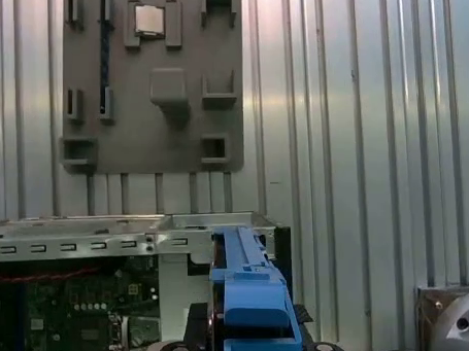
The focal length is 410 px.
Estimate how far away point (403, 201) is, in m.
0.486
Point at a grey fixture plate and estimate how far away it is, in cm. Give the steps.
Pixel: (175, 116)
Opposite edges: (63, 80), (241, 77)
Size in the image = √((241 − 63)² + (80 − 77)²) = 178 px
Real size ≈ 20.7 cm
Depth = focal length × real size ÷ size in the image = 410 × 20.7 ÷ 178 = 47.7 cm
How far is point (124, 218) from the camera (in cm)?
43.9
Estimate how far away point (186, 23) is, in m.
0.477
